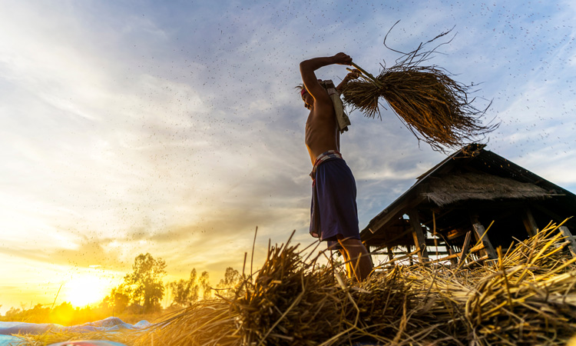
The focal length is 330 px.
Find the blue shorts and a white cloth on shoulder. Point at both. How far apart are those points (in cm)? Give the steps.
Blue shorts: pixel (334, 203), depth ≈ 201.0 cm
White cloth on shoulder: pixel (337, 105), depth ≈ 245.1 cm
Gap across the image ≈ 69.1 cm
Depth gap = 245.1 - 201.0 = 44.1 cm
Total distance = √(gap across the image² + depth gap²) = √(69.1² + 44.1²) = 82.0 cm
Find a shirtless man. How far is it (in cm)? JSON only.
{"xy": [331, 171], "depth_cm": 210.9}
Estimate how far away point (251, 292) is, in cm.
102.7
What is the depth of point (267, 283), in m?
1.032
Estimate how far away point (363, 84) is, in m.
3.015
